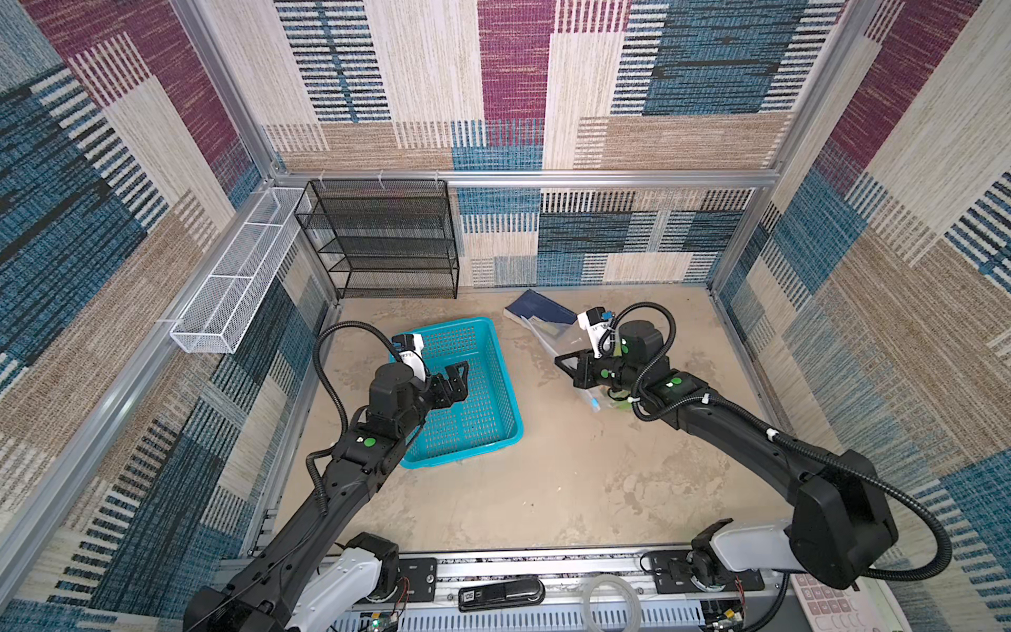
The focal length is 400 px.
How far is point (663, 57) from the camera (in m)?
0.777
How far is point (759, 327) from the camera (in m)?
1.065
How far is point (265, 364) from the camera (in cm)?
92.4
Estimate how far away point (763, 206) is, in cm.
101.8
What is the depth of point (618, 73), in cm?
79.9
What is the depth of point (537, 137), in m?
0.902
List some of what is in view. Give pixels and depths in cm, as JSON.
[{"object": "clear tubing ring", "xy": [597, 578], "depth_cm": 71.7}, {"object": "black wire shelf rack", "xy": [375, 239], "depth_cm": 112.0}]
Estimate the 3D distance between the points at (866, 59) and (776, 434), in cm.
73.9
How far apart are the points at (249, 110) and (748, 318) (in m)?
1.312
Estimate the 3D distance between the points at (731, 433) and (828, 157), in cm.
67.5
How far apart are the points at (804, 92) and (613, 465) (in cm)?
89.0
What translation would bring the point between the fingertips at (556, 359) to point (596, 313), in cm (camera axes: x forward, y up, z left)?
-8.0, 9.1, -6.5
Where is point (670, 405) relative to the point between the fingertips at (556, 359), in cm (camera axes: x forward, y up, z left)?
-21.2, -5.1, -14.6
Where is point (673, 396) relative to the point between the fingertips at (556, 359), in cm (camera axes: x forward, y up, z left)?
-21.7, -3.7, -14.9
